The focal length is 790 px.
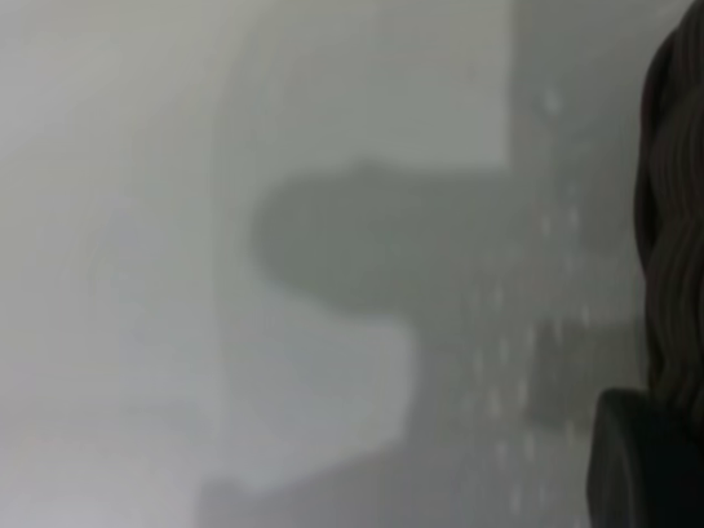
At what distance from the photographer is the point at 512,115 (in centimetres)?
18.5

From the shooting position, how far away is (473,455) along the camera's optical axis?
183 mm

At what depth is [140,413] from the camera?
0.190 metres

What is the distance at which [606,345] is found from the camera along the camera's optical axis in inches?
7.12

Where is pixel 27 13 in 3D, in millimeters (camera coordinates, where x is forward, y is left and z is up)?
(197, 78, 61)

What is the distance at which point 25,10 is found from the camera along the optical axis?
0.197 meters

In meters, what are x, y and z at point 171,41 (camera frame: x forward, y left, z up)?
(0.193, 0.043, 0.053)

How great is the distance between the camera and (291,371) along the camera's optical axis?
18.7 cm

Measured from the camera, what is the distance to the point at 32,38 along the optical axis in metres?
0.196

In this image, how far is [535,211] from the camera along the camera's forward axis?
18.4 cm

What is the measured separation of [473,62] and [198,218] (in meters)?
0.075

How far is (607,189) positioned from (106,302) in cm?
12.1

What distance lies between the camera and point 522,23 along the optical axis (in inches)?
7.33

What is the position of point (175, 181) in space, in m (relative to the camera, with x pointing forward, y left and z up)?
(0.190, 0.042, 0.020)

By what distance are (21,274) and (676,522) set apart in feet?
0.515

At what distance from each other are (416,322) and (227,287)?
4.5 cm
